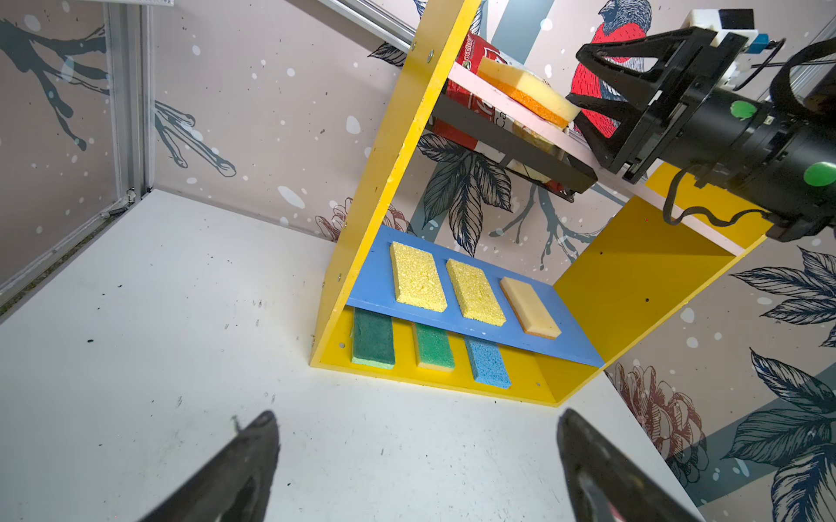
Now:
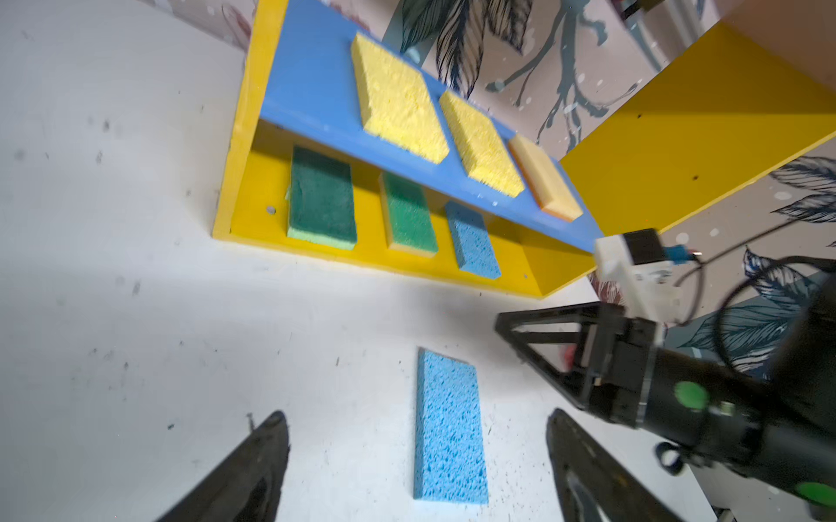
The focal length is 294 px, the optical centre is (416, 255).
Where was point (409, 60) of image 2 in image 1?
[429, 230]
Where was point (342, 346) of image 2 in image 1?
[385, 440]
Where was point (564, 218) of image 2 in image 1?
[546, 337]
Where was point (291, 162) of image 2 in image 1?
[354, 312]
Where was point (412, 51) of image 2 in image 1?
[432, 221]
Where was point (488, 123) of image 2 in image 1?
[481, 274]
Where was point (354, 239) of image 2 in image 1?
[393, 361]
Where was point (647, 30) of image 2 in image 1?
[605, 186]
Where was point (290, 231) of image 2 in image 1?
[353, 359]
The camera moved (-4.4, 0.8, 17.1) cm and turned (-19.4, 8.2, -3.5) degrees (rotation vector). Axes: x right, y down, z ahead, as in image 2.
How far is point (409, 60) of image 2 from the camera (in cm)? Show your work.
In image 1: (429, 230)
Lens distortion: small, but non-square pixels can throw off triangulation
Estimated depth ≈ 53.0 cm
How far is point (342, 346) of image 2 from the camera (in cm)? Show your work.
In image 1: (385, 440)
Lens distortion: small, but non-square pixels can throw off triangulation
Estimated depth ≈ 28.1 cm
